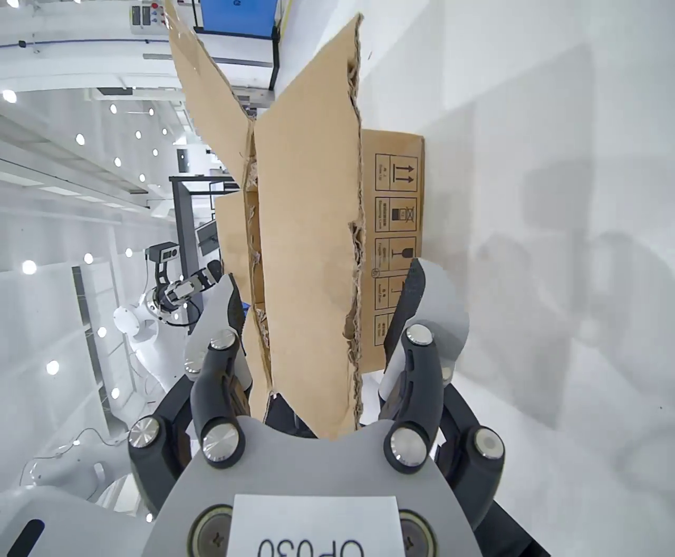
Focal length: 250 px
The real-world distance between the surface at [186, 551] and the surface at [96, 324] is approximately 6.08 meters.
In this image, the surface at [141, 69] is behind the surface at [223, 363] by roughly 3.05 meters.
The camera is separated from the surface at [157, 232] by 6.19 meters.
